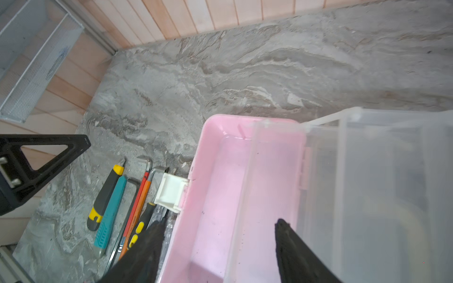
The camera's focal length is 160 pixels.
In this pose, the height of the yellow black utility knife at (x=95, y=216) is 1.8 cm.
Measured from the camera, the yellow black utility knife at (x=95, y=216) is 36.4 cm away.
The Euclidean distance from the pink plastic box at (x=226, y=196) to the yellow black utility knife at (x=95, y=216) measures 31.3 cm.
